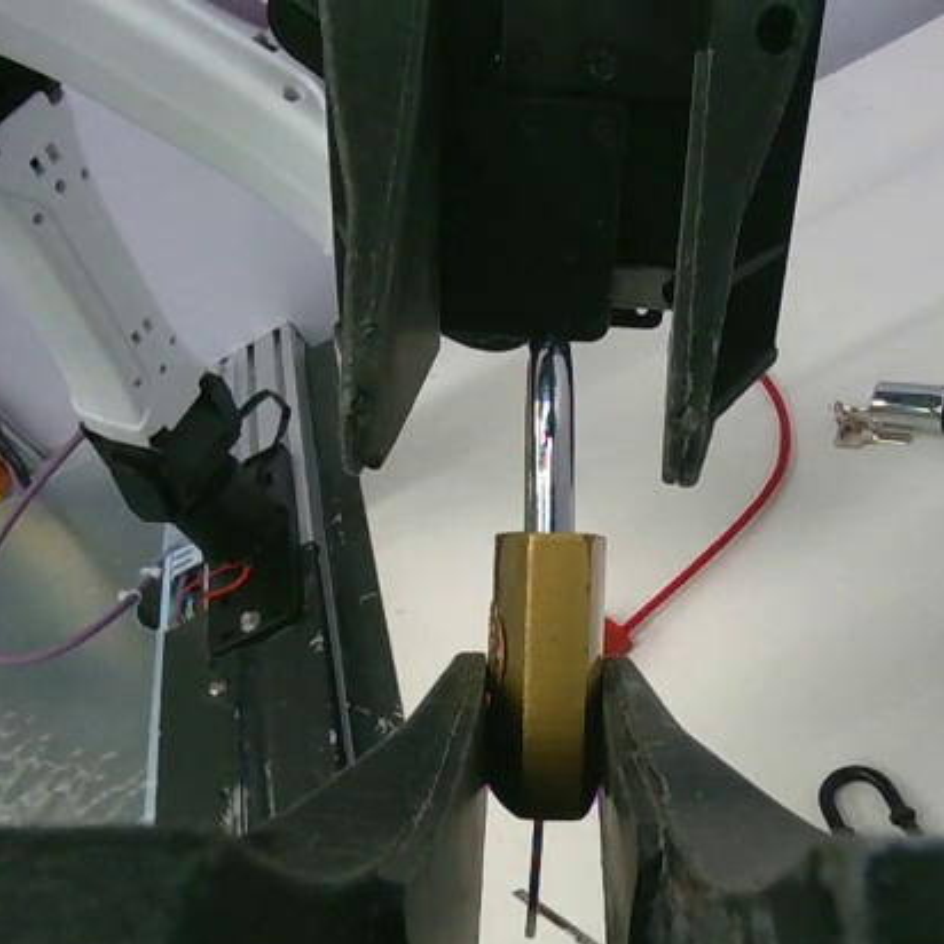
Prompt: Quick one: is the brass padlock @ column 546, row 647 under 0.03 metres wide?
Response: Yes.

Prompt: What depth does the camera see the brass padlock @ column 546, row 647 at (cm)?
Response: 12.1 centimetres.

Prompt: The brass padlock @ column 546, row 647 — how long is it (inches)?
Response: 1.5 inches.

